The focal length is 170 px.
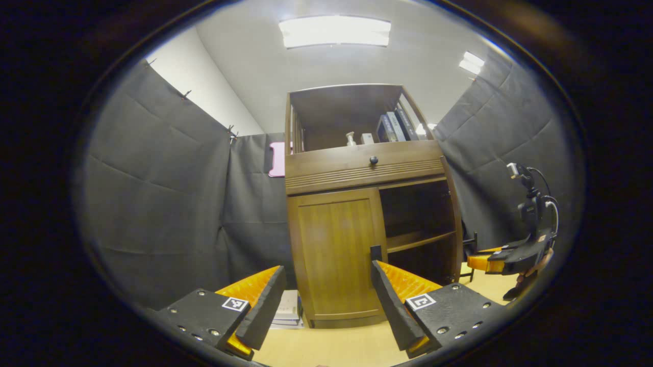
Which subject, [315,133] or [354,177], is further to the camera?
[315,133]

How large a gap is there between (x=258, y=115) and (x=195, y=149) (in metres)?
2.053

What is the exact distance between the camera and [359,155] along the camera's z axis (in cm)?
53.6

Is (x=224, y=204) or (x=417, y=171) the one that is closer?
(x=417, y=171)

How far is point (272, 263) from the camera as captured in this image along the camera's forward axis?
0.961m

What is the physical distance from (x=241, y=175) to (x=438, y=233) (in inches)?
52.30

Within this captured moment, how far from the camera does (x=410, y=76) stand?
1629mm

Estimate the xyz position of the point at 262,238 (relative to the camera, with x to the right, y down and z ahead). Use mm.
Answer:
(-430, 413, 1003)

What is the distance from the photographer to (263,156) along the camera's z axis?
1.246 metres

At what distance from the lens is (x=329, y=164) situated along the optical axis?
1.760 ft

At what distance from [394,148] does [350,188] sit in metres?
0.231

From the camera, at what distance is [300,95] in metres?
0.765

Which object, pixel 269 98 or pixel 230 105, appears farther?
pixel 269 98

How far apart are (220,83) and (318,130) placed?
180.1 centimetres

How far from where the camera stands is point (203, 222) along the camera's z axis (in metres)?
0.774

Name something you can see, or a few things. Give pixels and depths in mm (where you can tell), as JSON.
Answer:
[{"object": "round knob", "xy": [373, 160], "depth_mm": 507}, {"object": "shoe cabinet", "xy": [357, 204], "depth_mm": 499}, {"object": "small bottle", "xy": [350, 138], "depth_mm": 846}, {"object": "shelf", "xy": [419, 239]}]

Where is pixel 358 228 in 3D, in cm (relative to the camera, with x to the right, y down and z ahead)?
(10.1, 15.1, 47.9)

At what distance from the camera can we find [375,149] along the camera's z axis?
53.7 centimetres
